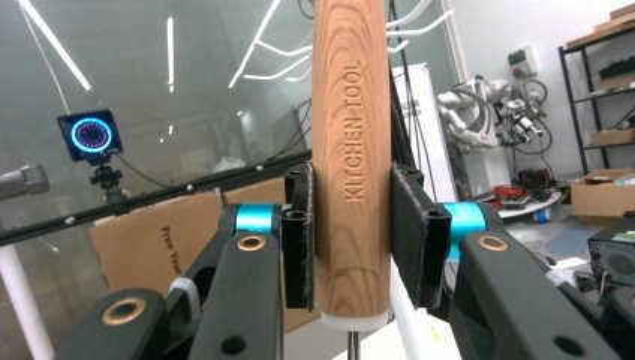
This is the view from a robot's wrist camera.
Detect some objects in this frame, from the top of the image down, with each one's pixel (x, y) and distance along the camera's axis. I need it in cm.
black electronic device: [92, 137]; 93.4 cm
brown cardboard box: [605, 137]; 248.4 cm
brown cardboard box: [271, 191]; 207.2 cm
brown cardboard box: [596, 194]; 212.8 cm
black electronic device: [509, 203]; 265.7 cm
brown cardboard box: [150, 246]; 173.9 cm
black electronic device: [611, 249]; 128.2 cm

